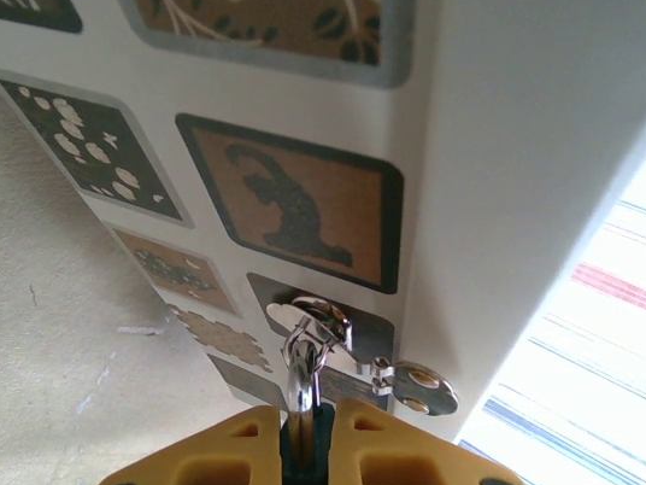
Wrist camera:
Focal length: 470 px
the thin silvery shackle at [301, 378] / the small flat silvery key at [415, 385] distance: 23mm
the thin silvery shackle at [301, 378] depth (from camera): 81mm
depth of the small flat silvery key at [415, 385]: 90mm
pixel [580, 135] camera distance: 41mm
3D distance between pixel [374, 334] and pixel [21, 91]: 70mm
